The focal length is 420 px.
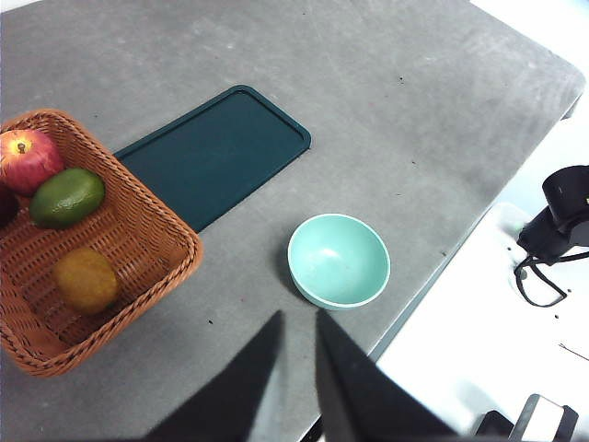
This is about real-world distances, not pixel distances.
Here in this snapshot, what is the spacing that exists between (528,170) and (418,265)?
0.29 meters

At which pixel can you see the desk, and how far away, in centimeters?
(414, 101), 73.4 centimeters

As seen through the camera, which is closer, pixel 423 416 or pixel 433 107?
pixel 423 416

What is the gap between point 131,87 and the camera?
63.9cm

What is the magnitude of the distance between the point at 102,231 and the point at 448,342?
0.43m

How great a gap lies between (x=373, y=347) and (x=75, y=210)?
0.37m

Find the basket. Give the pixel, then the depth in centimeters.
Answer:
[155, 248], 48.4 centimeters

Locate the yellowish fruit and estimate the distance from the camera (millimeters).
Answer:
(86, 280), 414 millimeters

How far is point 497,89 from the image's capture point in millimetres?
790

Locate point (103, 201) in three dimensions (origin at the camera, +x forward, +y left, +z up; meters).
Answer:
(0.506, 0.238, 0.025)

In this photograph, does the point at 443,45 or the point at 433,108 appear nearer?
the point at 433,108

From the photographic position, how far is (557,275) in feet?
1.89

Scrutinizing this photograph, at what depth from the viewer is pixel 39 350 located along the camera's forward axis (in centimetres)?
38.6

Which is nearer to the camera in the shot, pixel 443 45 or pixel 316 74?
pixel 316 74

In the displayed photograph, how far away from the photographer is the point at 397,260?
555 millimetres

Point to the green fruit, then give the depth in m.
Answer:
(66, 197), 0.457 m

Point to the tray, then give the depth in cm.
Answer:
[215,152], 59.6 cm

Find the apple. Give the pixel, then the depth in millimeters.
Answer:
[27,157], 453 millimeters

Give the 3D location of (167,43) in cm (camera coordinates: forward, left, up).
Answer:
(70.7, 22.5, 30.0)

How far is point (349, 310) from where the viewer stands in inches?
19.91

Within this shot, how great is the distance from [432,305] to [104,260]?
38.5 cm

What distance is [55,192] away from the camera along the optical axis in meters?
0.45

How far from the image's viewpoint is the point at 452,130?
2.329 feet
